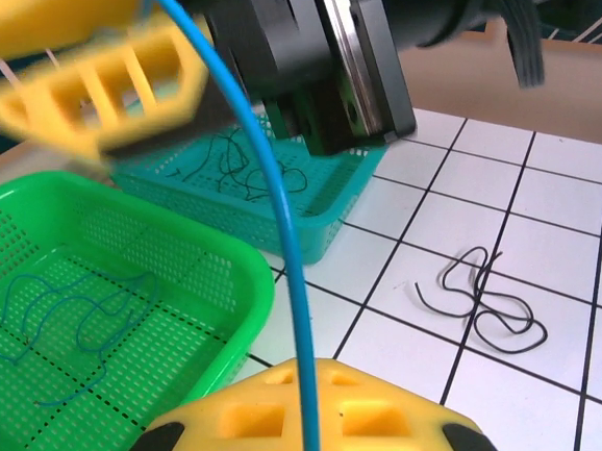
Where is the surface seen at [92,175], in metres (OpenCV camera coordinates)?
(-0.297, -0.071, 0.589)

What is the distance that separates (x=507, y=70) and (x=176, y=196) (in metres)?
0.528

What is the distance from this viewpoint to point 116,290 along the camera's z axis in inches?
18.30

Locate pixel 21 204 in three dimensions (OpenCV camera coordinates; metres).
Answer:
(-0.320, -0.024, 0.472)

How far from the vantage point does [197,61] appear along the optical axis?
0.091 metres

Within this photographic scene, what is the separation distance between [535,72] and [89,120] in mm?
139

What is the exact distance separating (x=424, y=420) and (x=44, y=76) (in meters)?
0.108

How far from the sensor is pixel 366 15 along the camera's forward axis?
3.67 inches

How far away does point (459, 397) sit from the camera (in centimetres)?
34.6

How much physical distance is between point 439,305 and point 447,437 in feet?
1.228

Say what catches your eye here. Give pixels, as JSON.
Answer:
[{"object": "smooth shiny-coated blue cable", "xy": [292, 289]}]

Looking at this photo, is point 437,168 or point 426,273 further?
point 437,168

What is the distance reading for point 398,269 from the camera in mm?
450

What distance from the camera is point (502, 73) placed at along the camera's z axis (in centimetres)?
63.0

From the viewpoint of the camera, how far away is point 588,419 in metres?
0.323

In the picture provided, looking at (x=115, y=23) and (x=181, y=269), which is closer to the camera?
(x=115, y=23)

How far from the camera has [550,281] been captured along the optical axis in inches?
16.45

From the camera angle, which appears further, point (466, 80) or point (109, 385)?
point (466, 80)
